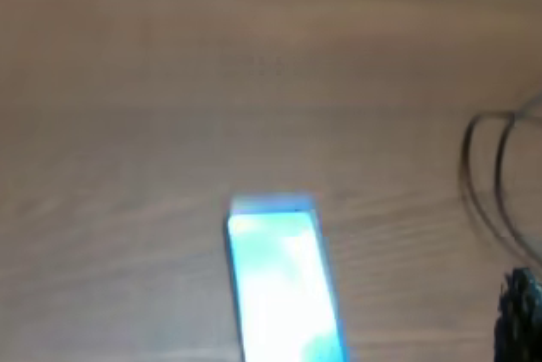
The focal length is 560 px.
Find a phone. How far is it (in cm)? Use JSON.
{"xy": [287, 314], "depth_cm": 41.6}
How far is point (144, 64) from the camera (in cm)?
53.5
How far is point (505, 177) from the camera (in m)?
0.548
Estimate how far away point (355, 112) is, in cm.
55.6
